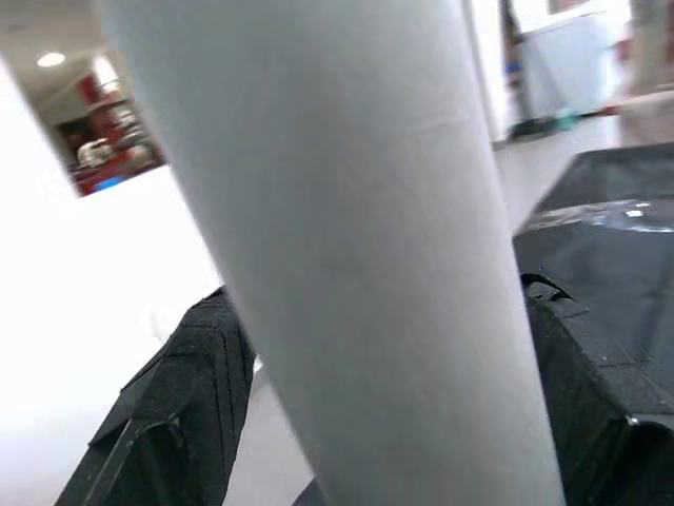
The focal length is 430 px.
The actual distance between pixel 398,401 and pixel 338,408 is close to 0.009 m.
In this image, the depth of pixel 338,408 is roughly 0.059 m.
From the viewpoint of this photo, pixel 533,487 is 0.062 m away.
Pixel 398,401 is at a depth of 0.057 m.
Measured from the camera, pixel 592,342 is 0.069 m away.
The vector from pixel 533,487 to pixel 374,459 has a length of 0.025 m.
